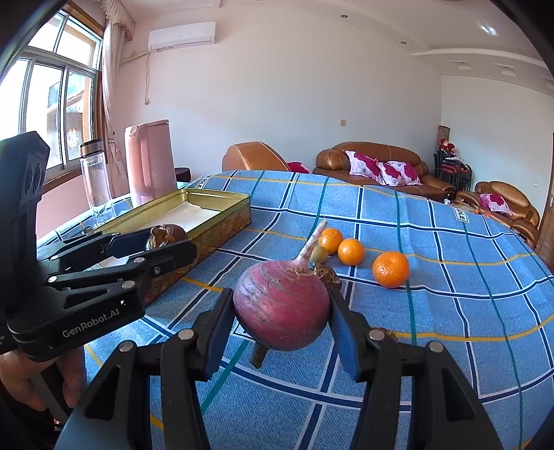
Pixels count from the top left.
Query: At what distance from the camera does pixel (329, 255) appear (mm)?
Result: 304mm
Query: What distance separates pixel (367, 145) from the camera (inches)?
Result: 102.5in
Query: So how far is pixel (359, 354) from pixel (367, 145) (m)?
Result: 3.114m
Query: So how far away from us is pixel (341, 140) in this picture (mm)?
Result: 2680mm
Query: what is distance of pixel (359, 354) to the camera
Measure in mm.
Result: 66mm
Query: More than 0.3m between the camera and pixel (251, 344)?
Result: no
